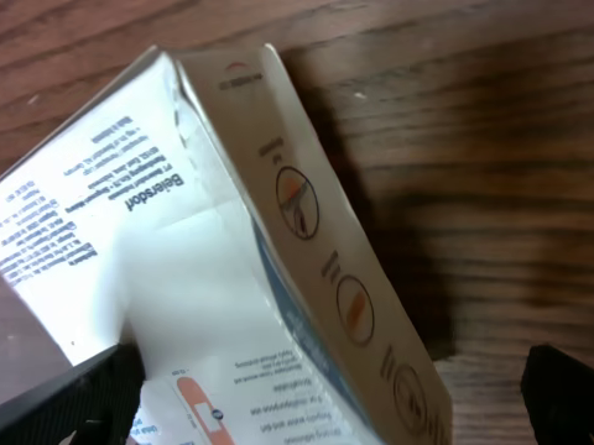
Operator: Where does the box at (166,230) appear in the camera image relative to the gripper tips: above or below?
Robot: above
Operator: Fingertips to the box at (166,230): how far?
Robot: 48 millimetres
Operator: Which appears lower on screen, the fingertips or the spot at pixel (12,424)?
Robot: the spot at pixel (12,424)
